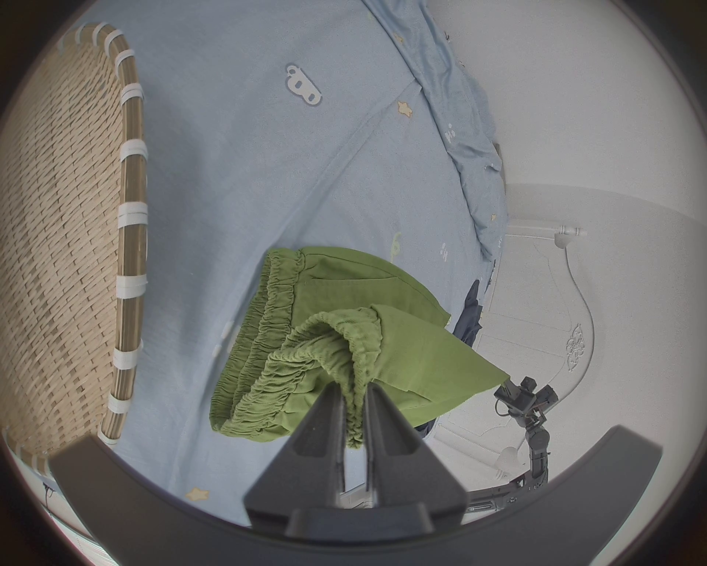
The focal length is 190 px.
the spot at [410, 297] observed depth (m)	0.316
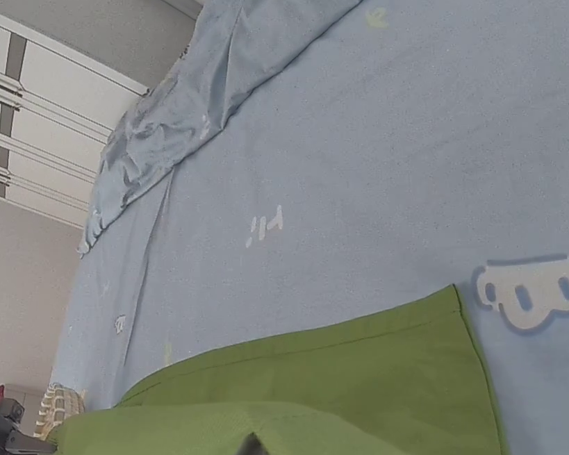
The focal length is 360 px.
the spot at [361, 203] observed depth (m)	0.249
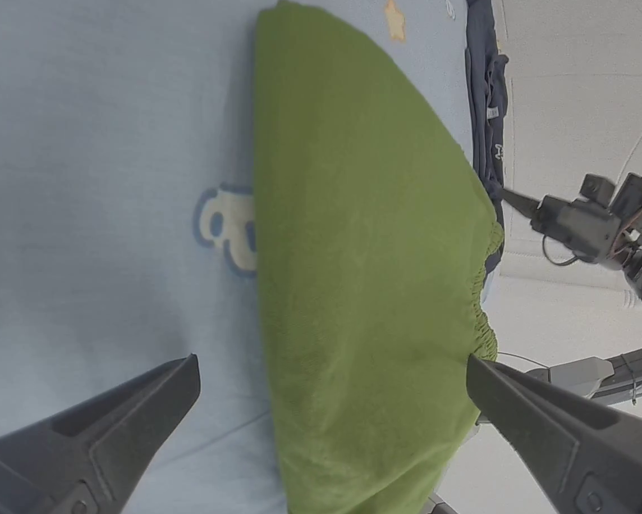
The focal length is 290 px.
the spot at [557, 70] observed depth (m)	0.585
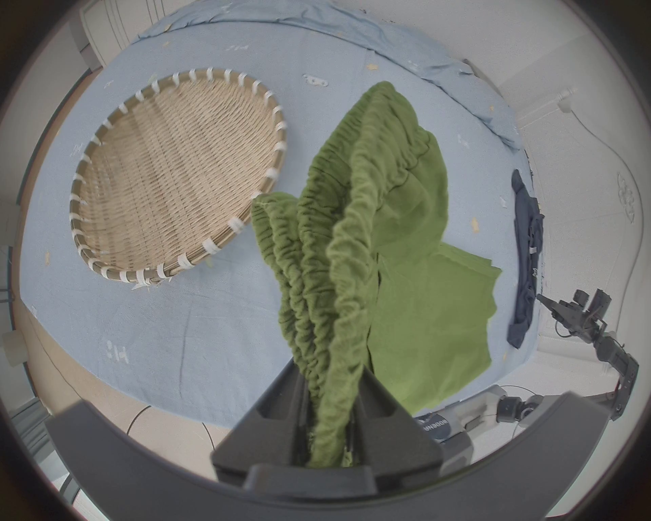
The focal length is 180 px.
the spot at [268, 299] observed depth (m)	0.213
